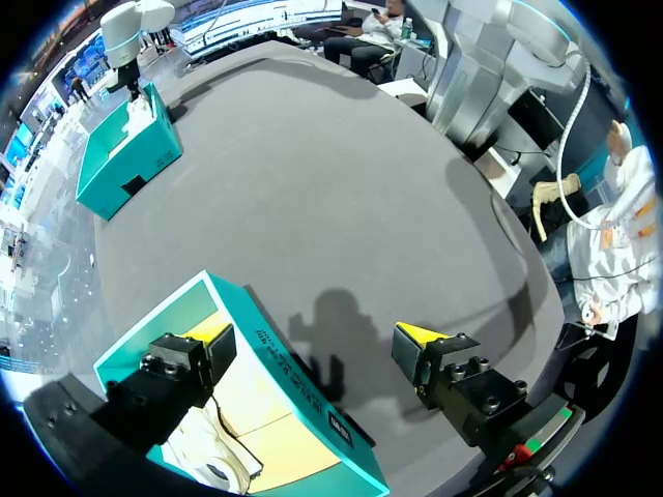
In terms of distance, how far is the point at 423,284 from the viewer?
1.178 feet

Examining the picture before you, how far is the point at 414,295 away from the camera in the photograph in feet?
1.157

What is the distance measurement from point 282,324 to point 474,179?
546 mm

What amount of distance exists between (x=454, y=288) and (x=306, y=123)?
0.490 meters

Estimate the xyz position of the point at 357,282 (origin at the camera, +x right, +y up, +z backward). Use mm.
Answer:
(55, -56, -358)

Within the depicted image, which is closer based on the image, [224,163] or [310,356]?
[310,356]

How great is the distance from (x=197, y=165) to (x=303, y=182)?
26.9cm

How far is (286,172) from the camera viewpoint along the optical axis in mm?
423

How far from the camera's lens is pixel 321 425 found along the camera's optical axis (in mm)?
185

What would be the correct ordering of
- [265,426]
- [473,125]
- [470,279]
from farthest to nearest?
[473,125] > [470,279] > [265,426]

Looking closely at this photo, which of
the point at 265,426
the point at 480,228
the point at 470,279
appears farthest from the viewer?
the point at 480,228

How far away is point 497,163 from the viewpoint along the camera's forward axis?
75.5cm

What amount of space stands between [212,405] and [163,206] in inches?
16.68

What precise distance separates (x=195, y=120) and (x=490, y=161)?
1195 millimetres

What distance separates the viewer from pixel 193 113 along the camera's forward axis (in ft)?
1.640

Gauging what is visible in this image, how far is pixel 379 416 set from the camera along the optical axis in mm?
284

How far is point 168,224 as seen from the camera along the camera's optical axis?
1.252 ft

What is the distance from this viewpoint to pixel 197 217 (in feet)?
1.272

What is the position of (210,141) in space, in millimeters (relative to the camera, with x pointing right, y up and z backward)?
(-290, 271, -455)

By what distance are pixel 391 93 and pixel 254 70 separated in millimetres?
658

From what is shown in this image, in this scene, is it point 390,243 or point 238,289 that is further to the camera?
point 390,243

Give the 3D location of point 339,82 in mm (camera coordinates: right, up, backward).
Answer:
(45, 521, -544)

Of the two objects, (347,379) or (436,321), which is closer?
(347,379)
